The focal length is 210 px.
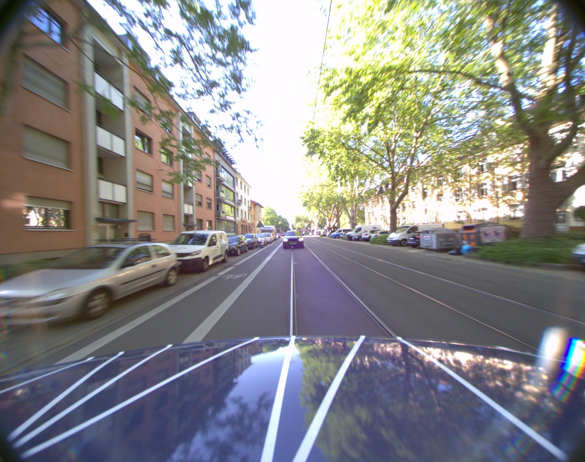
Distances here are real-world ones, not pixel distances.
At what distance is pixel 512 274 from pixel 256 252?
1521cm

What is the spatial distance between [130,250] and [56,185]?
809 centimetres

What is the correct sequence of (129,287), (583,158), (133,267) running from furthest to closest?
(583,158)
(133,267)
(129,287)

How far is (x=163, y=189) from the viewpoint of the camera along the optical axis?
17327 mm

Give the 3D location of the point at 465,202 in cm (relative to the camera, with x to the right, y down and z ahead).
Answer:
(2244, -401, 2680)

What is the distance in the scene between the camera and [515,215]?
20945 mm

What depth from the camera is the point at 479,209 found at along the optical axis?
24868 millimetres

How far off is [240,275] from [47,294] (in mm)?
5383

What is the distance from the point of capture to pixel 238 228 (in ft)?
134

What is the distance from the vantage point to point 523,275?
292 inches

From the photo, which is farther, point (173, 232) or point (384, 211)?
point (384, 211)

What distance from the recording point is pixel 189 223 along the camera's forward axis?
71.3 feet

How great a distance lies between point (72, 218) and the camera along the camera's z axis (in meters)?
10.00

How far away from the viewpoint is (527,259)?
7.97 metres

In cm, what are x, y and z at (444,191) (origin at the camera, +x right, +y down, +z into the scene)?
(2237, -618, 3044)

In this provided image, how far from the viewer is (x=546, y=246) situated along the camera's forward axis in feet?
27.7

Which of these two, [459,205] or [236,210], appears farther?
[236,210]

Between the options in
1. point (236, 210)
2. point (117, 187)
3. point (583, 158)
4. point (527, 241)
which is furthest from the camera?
point (236, 210)

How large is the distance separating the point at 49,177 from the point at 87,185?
150 cm

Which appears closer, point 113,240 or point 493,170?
point 113,240

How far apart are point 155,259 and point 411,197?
4282 cm

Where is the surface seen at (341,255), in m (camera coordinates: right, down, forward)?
(3.12, 1.49, 13.50)

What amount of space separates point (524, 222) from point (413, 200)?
3183 centimetres
